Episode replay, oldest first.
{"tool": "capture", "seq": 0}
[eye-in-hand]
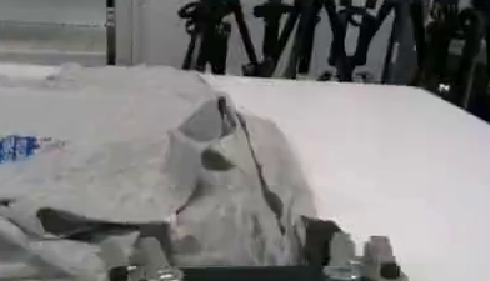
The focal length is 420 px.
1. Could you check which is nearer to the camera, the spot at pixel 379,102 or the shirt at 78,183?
The shirt at 78,183
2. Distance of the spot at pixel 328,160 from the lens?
347 millimeters
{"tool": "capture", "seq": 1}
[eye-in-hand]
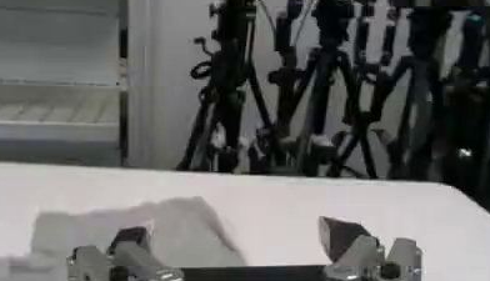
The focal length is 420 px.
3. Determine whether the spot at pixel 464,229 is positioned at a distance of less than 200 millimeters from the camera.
No
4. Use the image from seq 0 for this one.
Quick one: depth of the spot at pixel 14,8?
1176 millimeters
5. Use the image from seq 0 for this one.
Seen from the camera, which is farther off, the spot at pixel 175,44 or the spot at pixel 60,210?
The spot at pixel 175,44
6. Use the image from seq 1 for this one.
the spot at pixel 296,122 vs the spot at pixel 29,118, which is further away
The spot at pixel 296,122
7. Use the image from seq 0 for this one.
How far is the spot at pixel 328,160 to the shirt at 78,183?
196 millimeters
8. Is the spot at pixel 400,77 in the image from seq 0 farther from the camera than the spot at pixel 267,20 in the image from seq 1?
No
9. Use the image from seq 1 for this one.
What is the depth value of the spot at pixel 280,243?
407 millimeters
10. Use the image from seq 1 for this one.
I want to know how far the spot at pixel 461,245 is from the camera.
434 millimeters
